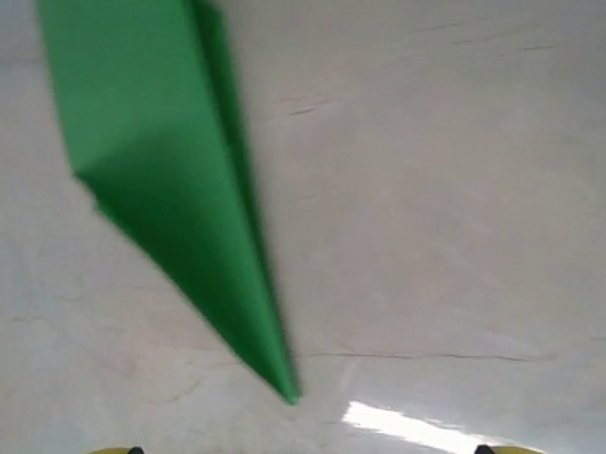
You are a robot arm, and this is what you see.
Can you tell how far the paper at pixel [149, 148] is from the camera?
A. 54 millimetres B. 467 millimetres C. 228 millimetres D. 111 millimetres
C.
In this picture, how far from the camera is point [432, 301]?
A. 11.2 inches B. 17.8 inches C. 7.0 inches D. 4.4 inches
C.
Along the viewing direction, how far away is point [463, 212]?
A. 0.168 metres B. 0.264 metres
A.
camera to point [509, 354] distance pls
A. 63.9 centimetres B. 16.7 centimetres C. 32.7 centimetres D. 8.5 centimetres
B.
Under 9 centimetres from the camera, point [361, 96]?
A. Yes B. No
B.
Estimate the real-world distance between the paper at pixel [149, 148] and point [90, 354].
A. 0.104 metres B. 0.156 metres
A.
